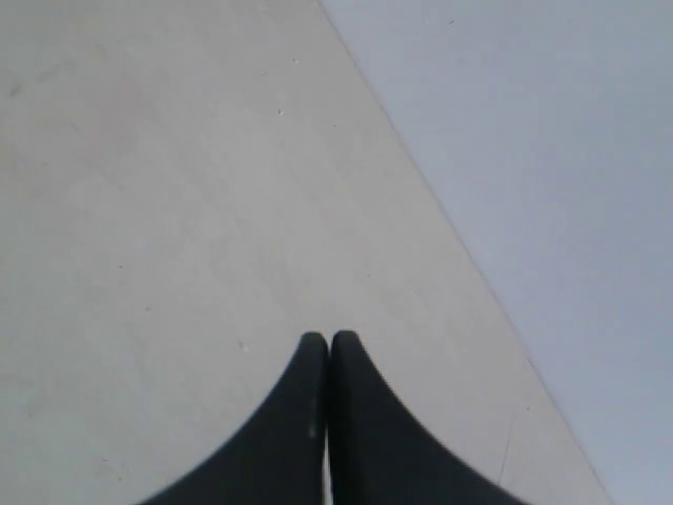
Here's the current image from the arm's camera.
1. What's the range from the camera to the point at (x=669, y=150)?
Depth: 0.42 m.
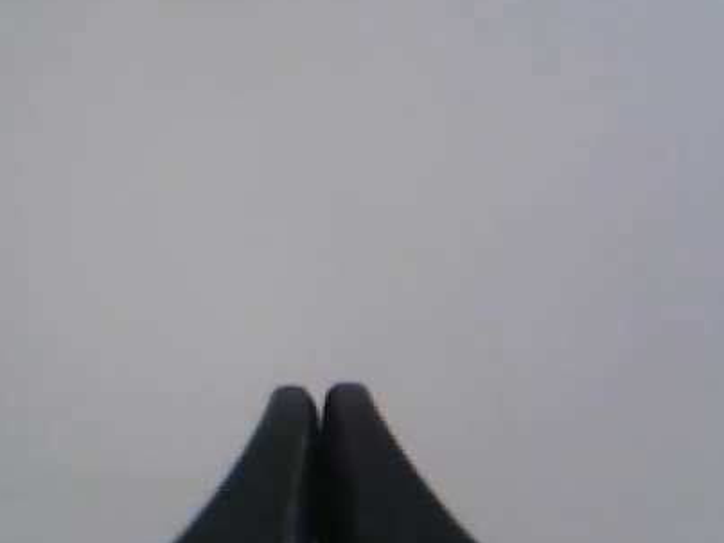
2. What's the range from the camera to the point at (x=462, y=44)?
Depth: 0.66 m.
